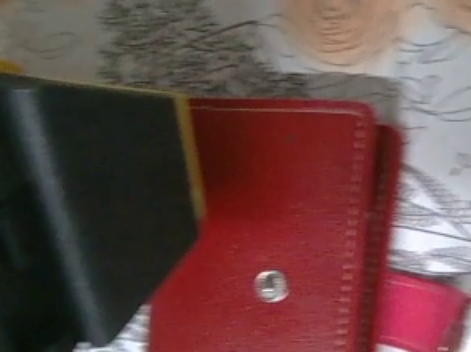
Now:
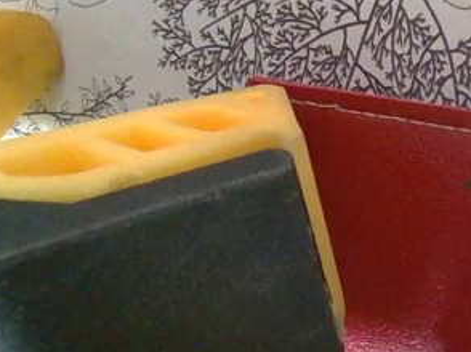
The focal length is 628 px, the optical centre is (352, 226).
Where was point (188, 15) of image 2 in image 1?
[122, 63]
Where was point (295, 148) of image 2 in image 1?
[183, 109]
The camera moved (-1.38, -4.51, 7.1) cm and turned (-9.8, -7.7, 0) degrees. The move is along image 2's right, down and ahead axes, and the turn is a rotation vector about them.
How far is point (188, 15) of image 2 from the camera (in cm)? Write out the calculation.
Match in image 1: (122, 63)
Lens distortion: small
With the camera's turn undone = (122, 63) rotated by (9.8, 7.7, 0) degrees = (203, -49)
Disparity in y = -49 - 15 = -64 px
Pixels from centre = -49 - 226 = -275 px
Depth = (focal length * move down - pixels from centre * move ahead) / disparity = (628 * (-4.51) - (-275) * 7.1) / (-64) = (-2832.28 - (-1952.5)) / (-64) = -879.78 / (-64) = 13.7 cm
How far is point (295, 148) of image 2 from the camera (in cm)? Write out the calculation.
Match in image 1: (183, 109)
Lens distortion: small
With the camera's turn undone = (183, 109) rotated by (9.8, 7.7, 0) degrees = (265, -2)
Disparity in y = -2 - 148 = -150 px
Pixels from centre = -2 - 226 = -228 px
Depth = (focal length * move down - pixels from centre * move ahead) / disparity = (628 * (-4.51) - (-228) * 7.1) / (-150) = (-2832.28 - (-1618.8)) / (-150) = -1213.48 / (-150) = 8.1 cm
